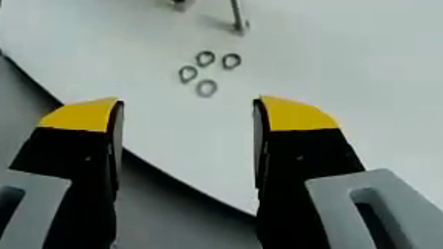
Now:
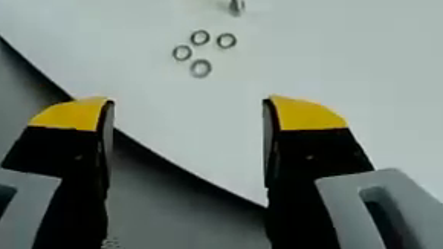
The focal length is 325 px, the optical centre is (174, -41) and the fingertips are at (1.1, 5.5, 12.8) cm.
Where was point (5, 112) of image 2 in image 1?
[13, 133]
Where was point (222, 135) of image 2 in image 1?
[226, 153]
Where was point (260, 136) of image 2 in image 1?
[251, 138]
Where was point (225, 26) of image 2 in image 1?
[230, 46]
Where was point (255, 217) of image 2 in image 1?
[253, 228]
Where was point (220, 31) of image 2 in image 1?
[225, 51]
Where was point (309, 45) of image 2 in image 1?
[313, 62]
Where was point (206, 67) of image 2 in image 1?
[212, 87]
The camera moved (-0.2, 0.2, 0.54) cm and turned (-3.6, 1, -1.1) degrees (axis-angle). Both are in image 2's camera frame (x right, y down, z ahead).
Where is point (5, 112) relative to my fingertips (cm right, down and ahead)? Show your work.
Match in image 1: (13, 133)
Lens distortion: too large to triangulate
Depth by eye ≈ 28.0 cm
Right of the camera ≈ -17.8 cm
Down from the camera ≈ 16.2 cm
Offset = (right, down, depth) - fingertips = (-17.8, 16.2, 28.0) - (1.1, 5.5, 12.8) = (-18.9, 10.7, 15.2) cm
If I closed now, would that point be between the fingertips? no
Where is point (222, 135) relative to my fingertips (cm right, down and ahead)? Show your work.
Match in image 1: (226, 153)
Lens distortion: too large to triangulate
Depth by eye ≈ 22.9 cm
Right of the camera ≈ 3.8 cm
Down from the camera ≈ 14.0 cm
Offset = (right, down, depth) - fingertips = (3.8, 14.0, 22.9) - (1.1, 5.5, 12.8) = (2.7, 8.5, 10.1) cm
If I closed now, would that point be between the fingertips? no
